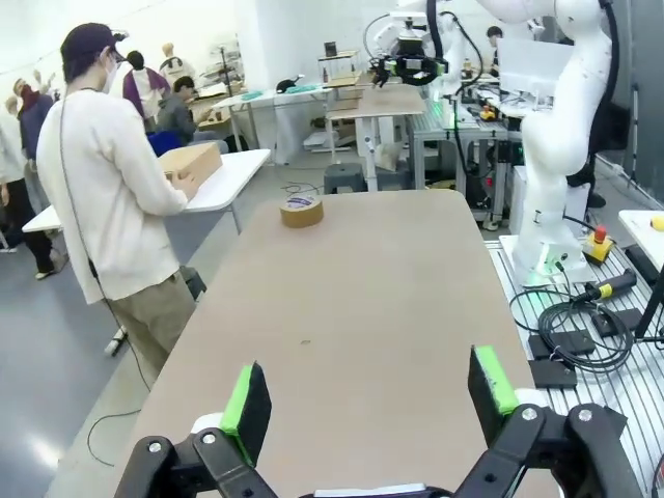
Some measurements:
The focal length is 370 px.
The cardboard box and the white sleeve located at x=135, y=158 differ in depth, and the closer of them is the white sleeve.
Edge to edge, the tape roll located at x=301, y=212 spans 0.11m.
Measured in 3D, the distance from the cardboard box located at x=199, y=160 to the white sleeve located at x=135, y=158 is 0.53m.
